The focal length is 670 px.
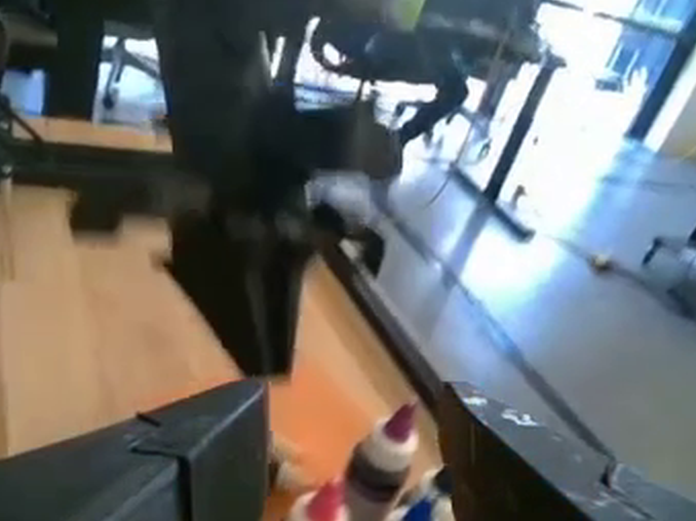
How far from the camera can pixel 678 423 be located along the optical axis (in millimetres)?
2184

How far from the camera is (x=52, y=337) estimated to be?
18.86 inches

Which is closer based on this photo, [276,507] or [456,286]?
[276,507]

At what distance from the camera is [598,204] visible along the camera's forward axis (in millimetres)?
3772

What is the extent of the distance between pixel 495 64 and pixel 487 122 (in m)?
0.65

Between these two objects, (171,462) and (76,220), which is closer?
(171,462)

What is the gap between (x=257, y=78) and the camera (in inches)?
12.31

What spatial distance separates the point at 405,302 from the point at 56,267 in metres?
1.82

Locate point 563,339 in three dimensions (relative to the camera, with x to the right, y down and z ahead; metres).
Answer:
(0.759, 0.283, 2.414)

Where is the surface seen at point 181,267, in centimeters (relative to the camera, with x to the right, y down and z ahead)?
(-7.8, 0.3, 30.9)

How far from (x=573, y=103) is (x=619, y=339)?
8.230ft

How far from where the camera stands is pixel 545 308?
257.0 centimetres

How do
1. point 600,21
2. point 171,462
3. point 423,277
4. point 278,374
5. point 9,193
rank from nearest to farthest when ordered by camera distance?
1. point 171,462
2. point 278,374
3. point 9,193
4. point 423,277
5. point 600,21

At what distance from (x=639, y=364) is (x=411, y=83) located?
1623 mm

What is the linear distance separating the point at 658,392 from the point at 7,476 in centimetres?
252.5

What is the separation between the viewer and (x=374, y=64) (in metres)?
3.10

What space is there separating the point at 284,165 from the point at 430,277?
2.22 metres

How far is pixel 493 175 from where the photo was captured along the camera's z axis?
336.8cm

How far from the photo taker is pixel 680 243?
324.8 centimetres

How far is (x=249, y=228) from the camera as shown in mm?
292

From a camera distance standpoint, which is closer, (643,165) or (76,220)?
(76,220)

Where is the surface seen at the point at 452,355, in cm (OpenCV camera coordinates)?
(32.5, 30.1, 211.5)

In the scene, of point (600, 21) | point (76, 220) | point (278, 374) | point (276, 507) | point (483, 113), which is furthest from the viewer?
point (600, 21)
